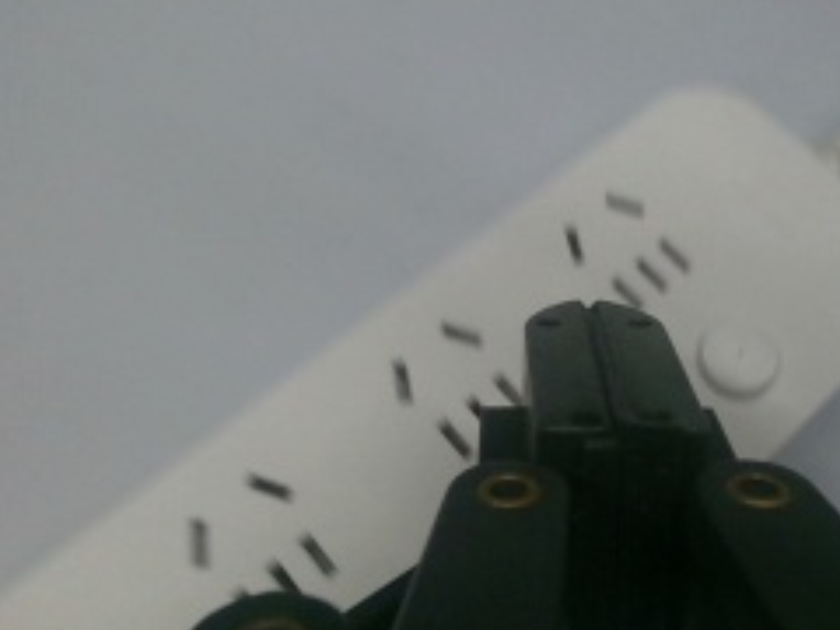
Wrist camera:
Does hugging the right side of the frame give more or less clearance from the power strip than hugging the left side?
less
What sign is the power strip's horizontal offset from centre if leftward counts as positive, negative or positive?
negative
